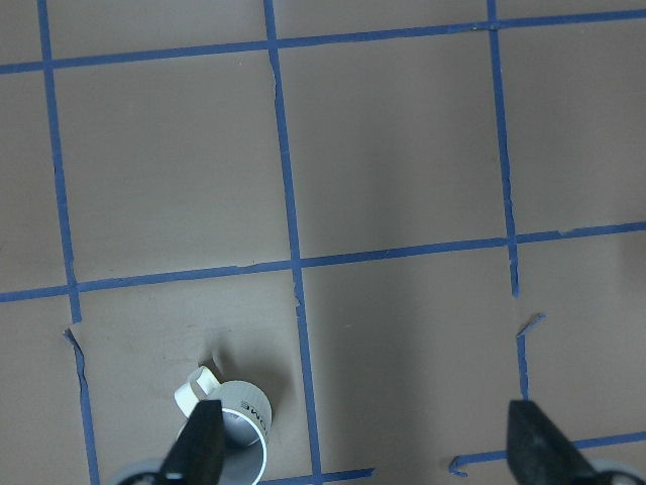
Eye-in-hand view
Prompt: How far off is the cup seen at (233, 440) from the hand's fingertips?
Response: Approximately 38.1 cm.

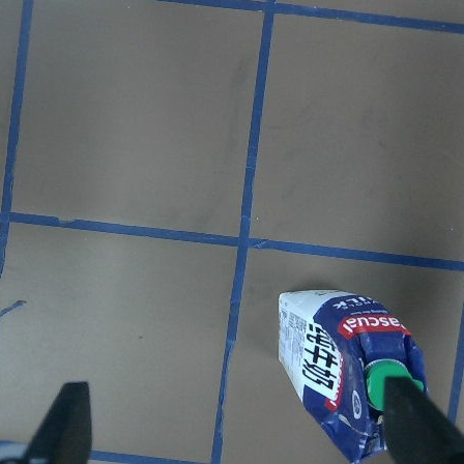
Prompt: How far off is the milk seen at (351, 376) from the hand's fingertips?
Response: Approximately 19.1 cm.

